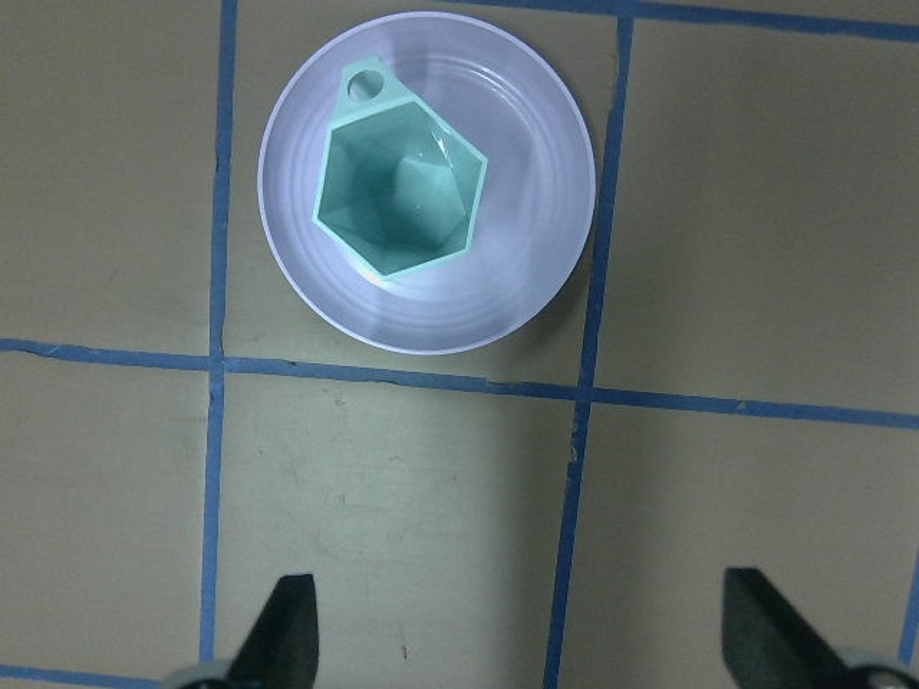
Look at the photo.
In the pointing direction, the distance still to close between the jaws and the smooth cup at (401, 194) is 11 inches.
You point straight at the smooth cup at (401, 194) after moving 2 inches to the left and 5 inches up.
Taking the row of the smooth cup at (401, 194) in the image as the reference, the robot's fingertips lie below it.
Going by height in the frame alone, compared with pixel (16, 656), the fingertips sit higher.
